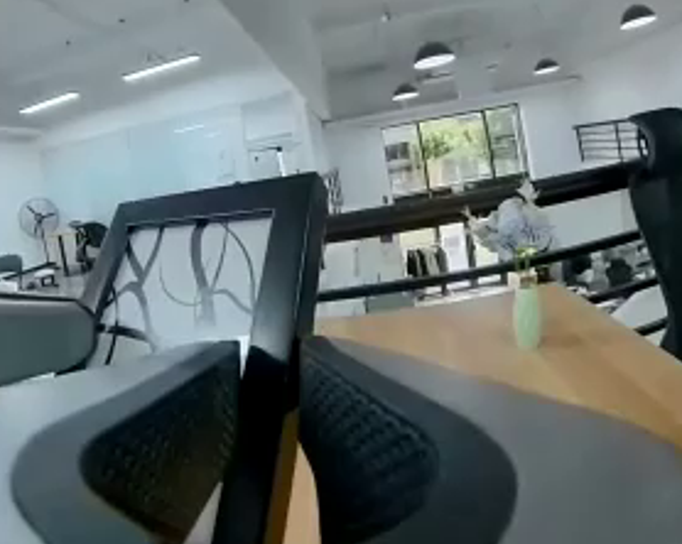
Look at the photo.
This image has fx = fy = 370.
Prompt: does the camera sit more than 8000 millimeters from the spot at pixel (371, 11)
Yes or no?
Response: no

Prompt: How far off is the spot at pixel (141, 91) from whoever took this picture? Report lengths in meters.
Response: about 4.414 meters

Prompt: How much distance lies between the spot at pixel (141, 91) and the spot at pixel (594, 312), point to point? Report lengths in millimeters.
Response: about 5670 millimeters

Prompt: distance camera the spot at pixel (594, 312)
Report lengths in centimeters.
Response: about 72.2 centimeters

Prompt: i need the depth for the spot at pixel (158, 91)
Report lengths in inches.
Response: about 176.6 inches

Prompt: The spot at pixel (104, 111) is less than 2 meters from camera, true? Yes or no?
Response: no

